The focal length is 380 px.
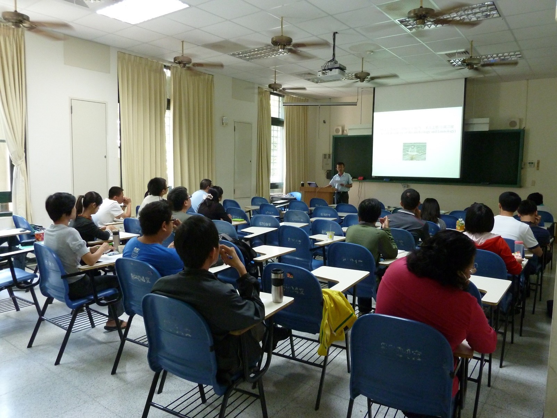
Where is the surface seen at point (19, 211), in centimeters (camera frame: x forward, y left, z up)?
(552, 375, -4)

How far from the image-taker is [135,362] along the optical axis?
287cm

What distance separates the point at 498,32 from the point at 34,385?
6911 millimetres

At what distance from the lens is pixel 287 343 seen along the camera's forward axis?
317 centimetres

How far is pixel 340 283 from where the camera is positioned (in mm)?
2543

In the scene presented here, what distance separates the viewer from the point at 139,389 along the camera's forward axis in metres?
2.53

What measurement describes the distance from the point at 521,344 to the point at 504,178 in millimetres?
6402

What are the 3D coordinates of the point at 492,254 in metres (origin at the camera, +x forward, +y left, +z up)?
(2.94, -1.64, -0.35)

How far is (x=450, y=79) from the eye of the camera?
8.52 meters

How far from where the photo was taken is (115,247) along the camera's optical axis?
3.52m

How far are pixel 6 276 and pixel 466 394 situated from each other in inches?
149

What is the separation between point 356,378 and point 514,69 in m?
8.14

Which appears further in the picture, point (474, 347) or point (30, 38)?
point (30, 38)

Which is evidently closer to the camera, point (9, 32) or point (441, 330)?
point (441, 330)

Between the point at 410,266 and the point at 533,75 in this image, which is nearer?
the point at 410,266

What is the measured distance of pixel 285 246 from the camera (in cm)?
445

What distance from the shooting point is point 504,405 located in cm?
240

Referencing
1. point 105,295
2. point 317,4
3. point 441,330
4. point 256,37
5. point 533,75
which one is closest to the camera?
point 441,330

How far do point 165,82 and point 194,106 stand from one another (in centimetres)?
76

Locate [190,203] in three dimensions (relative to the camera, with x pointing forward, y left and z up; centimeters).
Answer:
(409, 94, 6)

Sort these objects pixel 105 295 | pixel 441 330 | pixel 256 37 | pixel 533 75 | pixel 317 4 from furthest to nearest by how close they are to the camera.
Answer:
pixel 533 75, pixel 256 37, pixel 317 4, pixel 105 295, pixel 441 330

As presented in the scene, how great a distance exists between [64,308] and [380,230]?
3275 mm

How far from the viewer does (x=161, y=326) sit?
1890 mm
